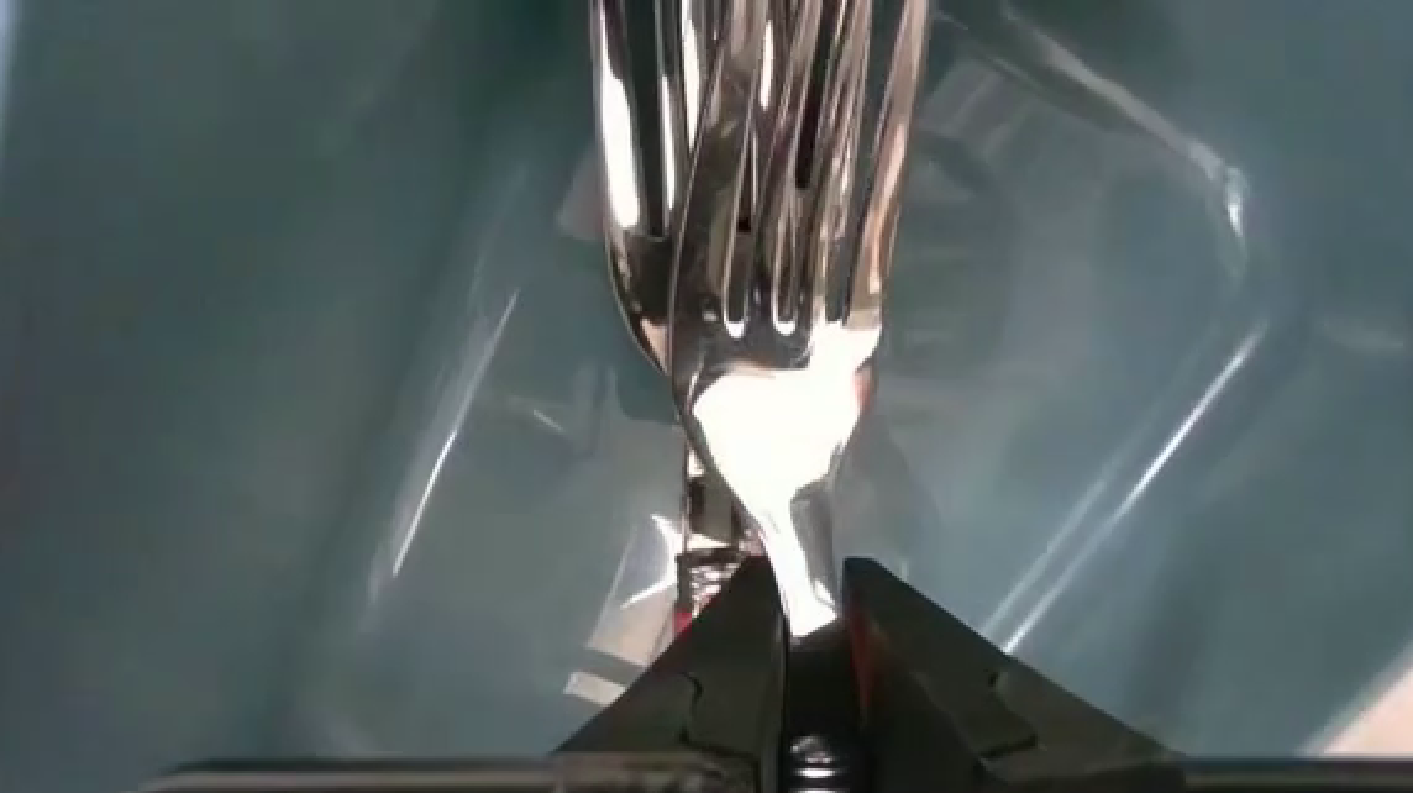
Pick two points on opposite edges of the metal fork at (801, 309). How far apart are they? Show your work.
Actual size ≈ 2.5 cm
Edges: (672, 290), (880, 321)
Apparent size = √((880 − 672)² + (321 − 290)²) = 210 px
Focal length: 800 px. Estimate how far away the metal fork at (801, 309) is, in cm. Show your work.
Distance = focal length × actual size / apparent size = 800 × 2.5 / 210 = 9.5 cm
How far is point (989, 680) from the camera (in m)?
0.07
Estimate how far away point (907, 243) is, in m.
0.12
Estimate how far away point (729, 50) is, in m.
0.09
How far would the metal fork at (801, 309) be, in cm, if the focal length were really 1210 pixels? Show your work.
Distance = focal length × actual size / apparent size = 1210 × 2.5 / 210 = 14.4 cm
